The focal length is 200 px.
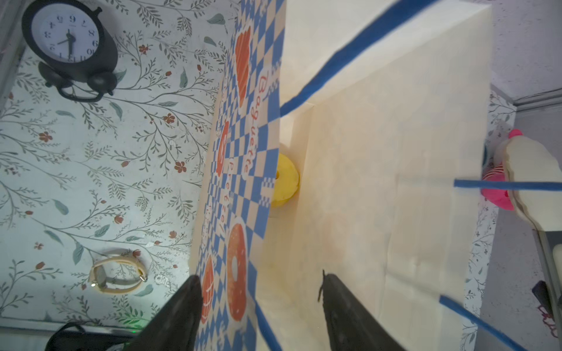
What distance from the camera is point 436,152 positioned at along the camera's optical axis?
142 mm

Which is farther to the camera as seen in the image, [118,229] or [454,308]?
[118,229]

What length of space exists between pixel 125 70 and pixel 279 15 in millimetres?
318

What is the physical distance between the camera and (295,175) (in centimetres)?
30.4

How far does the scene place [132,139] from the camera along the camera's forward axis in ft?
0.997

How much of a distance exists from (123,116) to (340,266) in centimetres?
35.7

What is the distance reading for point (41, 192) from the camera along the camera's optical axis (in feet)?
0.895

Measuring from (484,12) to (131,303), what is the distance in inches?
18.94

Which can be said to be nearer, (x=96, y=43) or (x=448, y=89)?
(x=448, y=89)

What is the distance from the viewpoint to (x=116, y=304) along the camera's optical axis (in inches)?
11.93

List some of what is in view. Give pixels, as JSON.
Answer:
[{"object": "yellow ring", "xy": [284, 179]}]

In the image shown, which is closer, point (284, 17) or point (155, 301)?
point (284, 17)

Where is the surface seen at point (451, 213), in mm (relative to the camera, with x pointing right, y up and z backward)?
(127, -25, -133)

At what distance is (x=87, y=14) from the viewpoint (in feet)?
0.844

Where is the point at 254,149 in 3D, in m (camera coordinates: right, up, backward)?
(-0.005, 0.011, -0.095)

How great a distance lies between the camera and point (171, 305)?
70 millimetres

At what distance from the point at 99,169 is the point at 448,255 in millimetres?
405

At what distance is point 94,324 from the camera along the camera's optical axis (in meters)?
0.301
